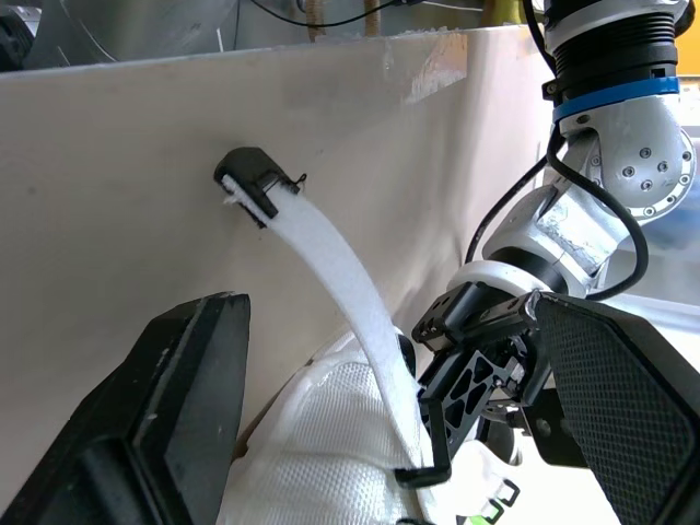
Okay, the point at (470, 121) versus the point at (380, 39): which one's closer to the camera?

point at (380, 39)

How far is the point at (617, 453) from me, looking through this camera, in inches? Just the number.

3

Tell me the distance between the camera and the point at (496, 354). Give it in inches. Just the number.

7

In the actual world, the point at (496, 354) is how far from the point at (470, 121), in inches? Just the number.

6

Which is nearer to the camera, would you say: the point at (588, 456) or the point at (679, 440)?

point at (679, 440)

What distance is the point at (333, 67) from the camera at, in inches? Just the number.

5

